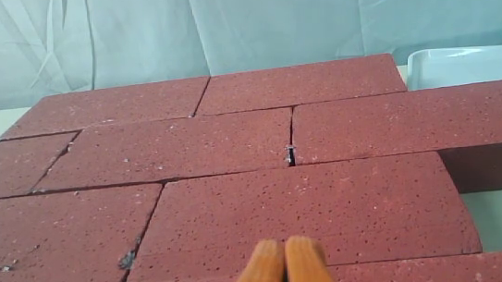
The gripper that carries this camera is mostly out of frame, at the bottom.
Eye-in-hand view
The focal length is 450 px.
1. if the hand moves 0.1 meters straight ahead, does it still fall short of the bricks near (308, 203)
Yep
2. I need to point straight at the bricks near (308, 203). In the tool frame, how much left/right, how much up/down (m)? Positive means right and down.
(+0.018, +0.089)
